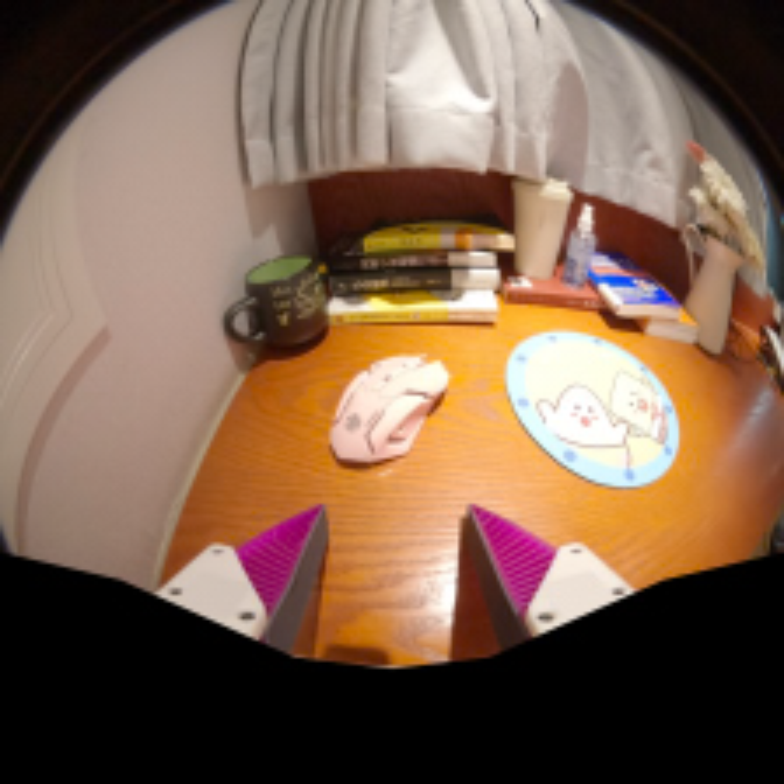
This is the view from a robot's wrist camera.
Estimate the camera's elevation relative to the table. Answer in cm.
20.7cm
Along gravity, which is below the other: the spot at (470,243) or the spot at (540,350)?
the spot at (540,350)
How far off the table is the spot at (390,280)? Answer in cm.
4.5cm
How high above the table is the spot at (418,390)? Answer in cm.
3.5cm
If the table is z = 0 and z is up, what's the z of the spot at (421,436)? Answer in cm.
0.0cm
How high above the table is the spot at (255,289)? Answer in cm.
9.2cm
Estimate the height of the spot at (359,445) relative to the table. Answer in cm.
2.2cm
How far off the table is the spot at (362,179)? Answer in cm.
16.5cm
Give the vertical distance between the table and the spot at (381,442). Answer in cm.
2.2cm
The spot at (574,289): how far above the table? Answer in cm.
2.5cm
